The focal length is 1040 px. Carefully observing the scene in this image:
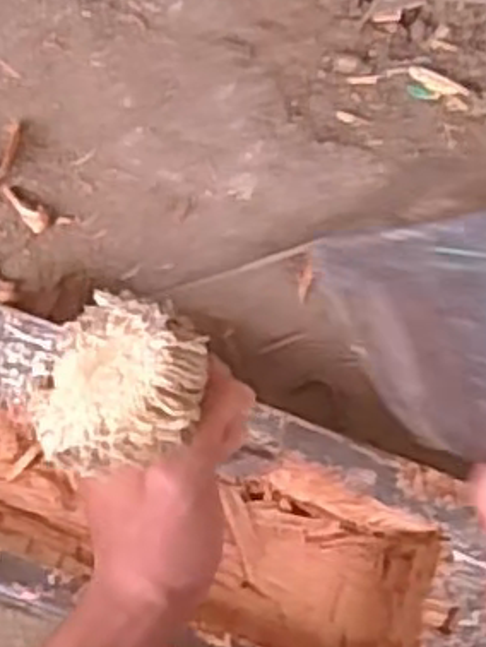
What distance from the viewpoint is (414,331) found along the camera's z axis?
0.191m

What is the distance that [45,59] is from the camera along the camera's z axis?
60.5cm

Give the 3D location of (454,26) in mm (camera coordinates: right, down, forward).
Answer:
(131, -184, 654)

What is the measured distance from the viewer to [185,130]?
1.972 feet

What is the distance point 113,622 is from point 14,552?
5.46 inches

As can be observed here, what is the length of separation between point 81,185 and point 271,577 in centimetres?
24.2

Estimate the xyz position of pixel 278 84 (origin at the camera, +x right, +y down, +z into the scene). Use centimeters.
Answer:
(2.0, -14.2, 62.2)

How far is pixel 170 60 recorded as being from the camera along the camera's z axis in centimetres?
61.2

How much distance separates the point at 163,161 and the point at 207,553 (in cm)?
28.0

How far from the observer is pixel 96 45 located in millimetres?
609

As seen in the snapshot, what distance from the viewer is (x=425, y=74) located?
2.122 ft

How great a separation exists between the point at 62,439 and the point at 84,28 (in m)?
0.335

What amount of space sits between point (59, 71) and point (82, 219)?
91 millimetres

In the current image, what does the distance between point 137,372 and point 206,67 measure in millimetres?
315

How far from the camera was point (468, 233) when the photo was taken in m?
0.168

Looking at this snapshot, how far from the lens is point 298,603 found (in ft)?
1.755

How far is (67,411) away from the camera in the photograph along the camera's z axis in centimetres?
35.4

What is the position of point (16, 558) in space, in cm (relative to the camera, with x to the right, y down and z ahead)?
(-11.2, 11.6, 50.6)
